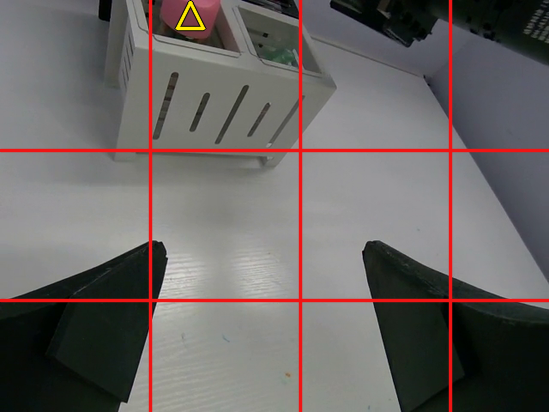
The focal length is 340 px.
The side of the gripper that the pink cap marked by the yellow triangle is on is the left.
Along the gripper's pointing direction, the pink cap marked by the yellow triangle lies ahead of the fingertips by twenty centimetres.
